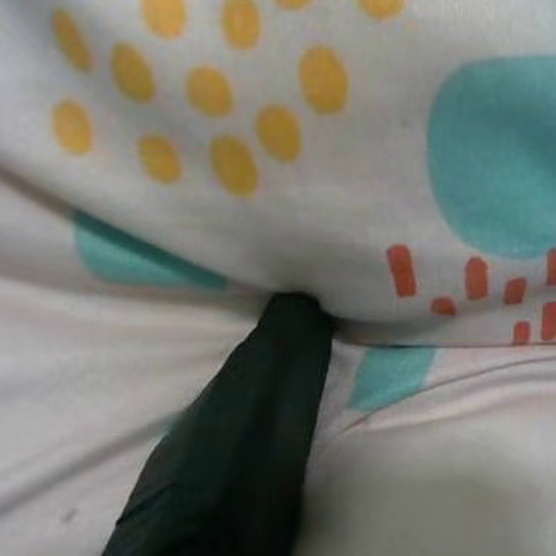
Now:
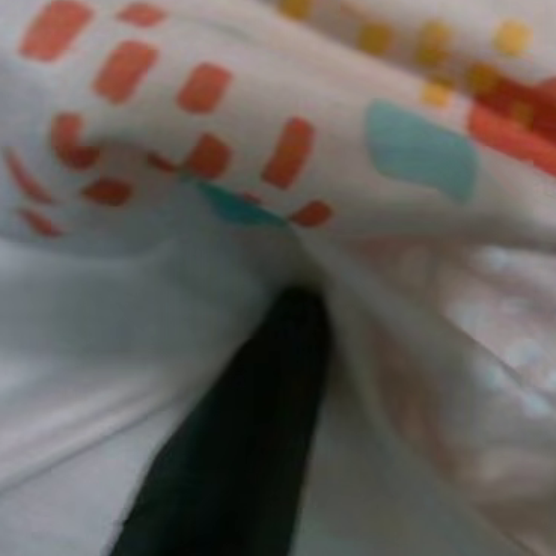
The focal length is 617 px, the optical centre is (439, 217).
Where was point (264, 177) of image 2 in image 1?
moved
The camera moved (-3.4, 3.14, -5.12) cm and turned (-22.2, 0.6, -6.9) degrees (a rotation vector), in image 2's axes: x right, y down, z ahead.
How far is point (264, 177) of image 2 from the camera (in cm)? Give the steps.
Match in image 1: it moved, so can't triangulate
Depth by eye ≈ 6.2 cm
